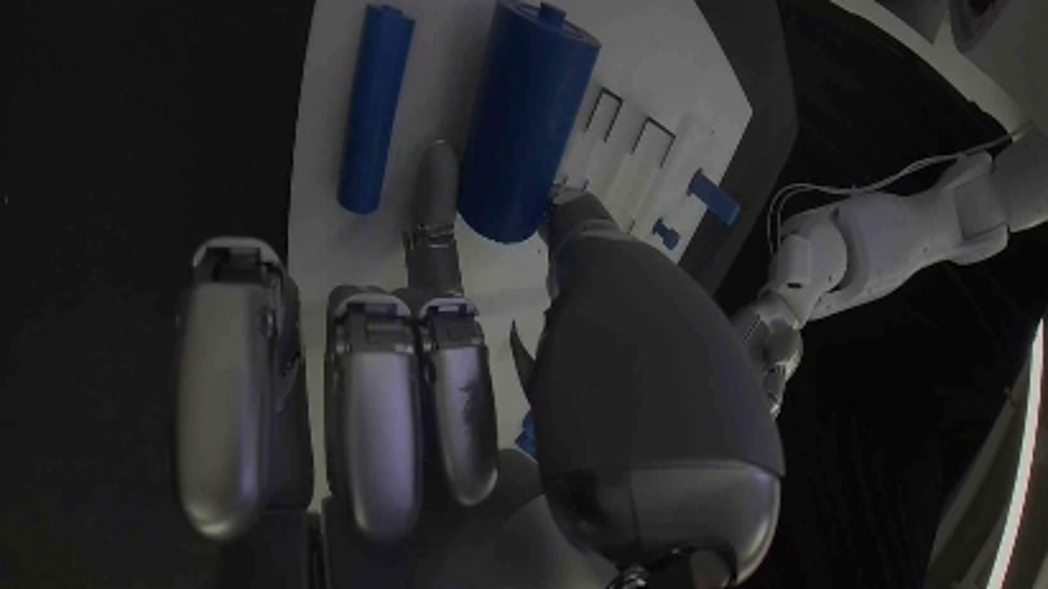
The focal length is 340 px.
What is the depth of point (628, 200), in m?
0.189
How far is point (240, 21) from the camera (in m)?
0.071
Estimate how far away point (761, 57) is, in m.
0.257
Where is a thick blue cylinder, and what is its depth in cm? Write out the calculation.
Pixel: (516, 116)
Opposite edges: (472, 111), (568, 135)
Span in the image = sqrt((568 - 472)**2 + (135 - 111)**2) = 99 px
Physical span ~ 3.3 cm
Depth = focal length * physical span / span in the image = 340 * 3.3 / 99 = 11.3 cm
